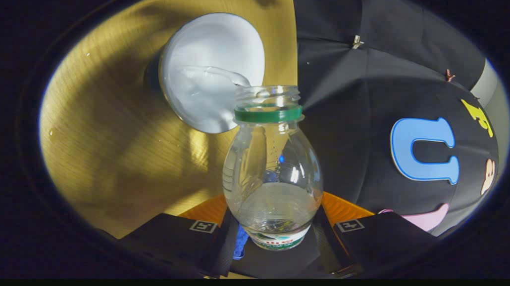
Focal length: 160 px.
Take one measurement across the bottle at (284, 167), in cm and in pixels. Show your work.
Real span ≈ 5.9 cm
Endpoints: (223, 167), (319, 167)
Span in pixels = 319 - 223 = 96 px
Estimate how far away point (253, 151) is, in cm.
8.8
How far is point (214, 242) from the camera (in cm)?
6.5
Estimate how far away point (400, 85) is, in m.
0.538
